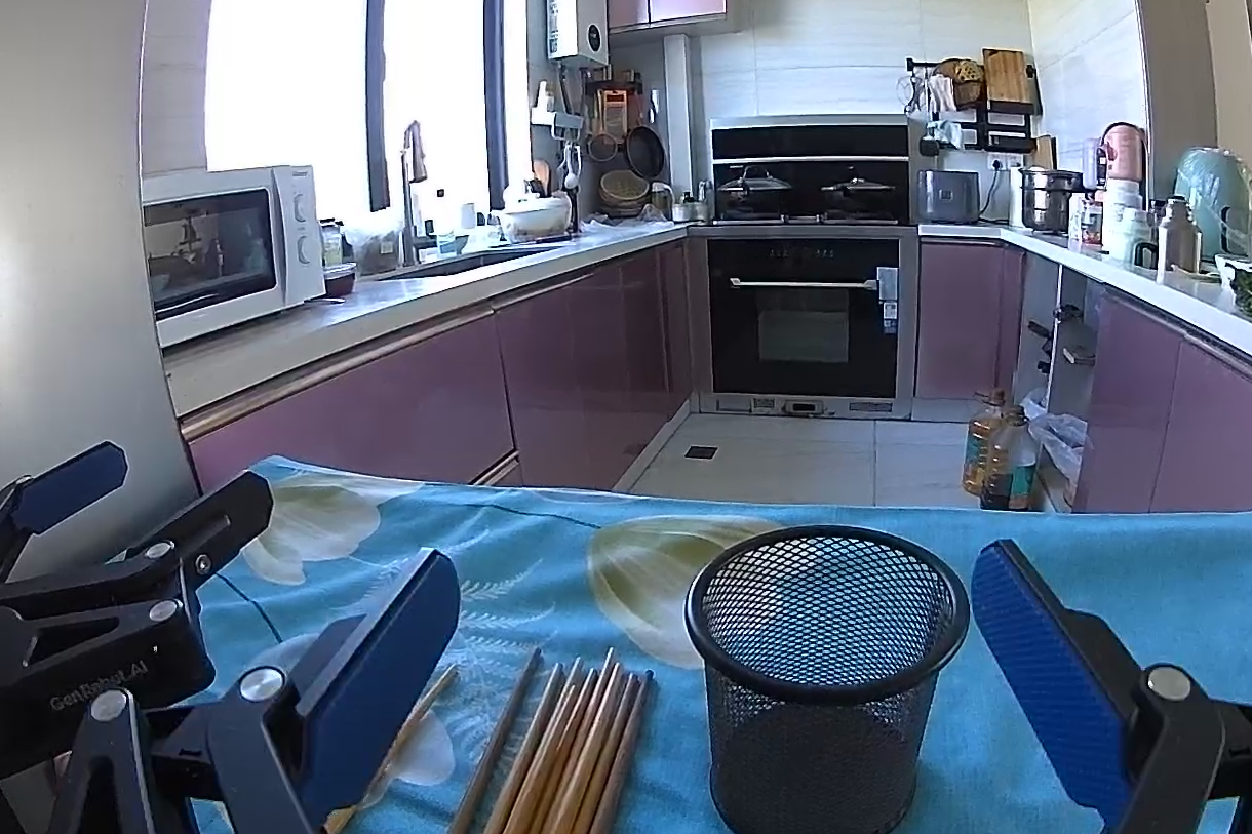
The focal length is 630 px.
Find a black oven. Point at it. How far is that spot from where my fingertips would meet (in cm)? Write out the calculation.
Where the fingertips would meet: at (716, 553), depth ≈ 12.9 cm
Black oven: at (807, 314), depth ≈ 248.5 cm
Ahead = object depth - fingertip depth = 248.5 - 12.9 = 235.6 cm
Right of the fingertips ≈ 38.1 cm
Down from the fingertips ≈ -29.6 cm
Straight-line distance = √(ahead² + right² + down²) = √(235.6² + 38.1² + (-29.6)²) = 240.5 cm
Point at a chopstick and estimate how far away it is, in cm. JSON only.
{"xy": [459, 833], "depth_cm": 18.1}
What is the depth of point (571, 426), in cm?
156.3
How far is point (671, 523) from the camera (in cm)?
39.0
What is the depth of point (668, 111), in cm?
283.9
